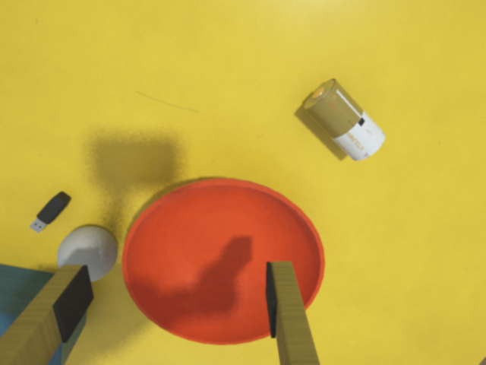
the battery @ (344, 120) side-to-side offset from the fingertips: Right: 99 mm.
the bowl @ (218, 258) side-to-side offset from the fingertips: Right: 18 mm.
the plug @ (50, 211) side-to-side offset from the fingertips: Left: 100 mm.
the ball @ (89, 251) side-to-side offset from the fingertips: Left: 67 mm.
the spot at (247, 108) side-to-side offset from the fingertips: Right: 41 mm.
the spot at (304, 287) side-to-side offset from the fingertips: Right: 84 mm.
